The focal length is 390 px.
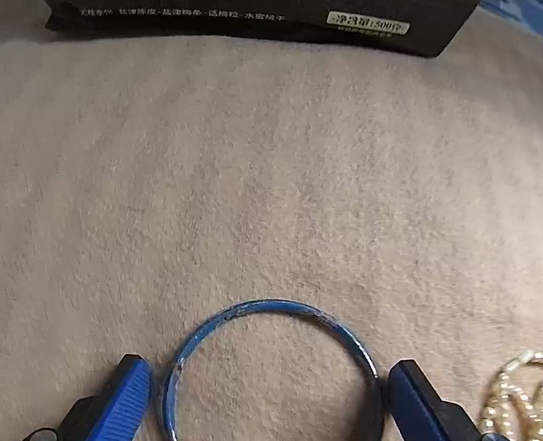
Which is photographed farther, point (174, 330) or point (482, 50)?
point (482, 50)

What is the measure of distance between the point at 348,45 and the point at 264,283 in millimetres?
145

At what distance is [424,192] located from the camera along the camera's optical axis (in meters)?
0.153

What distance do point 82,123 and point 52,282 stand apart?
7.2 centimetres

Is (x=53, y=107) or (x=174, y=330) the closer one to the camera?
(x=174, y=330)

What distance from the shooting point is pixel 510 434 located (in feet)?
0.349

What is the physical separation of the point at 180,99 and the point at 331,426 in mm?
143

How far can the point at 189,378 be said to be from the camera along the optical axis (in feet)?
0.354

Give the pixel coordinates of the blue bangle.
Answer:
(270, 411)

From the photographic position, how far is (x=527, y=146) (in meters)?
0.183

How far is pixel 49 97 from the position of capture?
15.5cm

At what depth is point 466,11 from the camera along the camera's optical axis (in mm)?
173

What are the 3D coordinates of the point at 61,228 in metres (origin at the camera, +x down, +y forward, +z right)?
(0.001, 0.126, -0.076)

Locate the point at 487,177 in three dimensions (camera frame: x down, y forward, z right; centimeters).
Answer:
(-2.3, 16.4, 10.4)

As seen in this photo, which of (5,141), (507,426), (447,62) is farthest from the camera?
(447,62)

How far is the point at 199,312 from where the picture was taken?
0.390 feet

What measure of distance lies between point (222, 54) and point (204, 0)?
31 millimetres

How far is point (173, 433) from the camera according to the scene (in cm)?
9.8
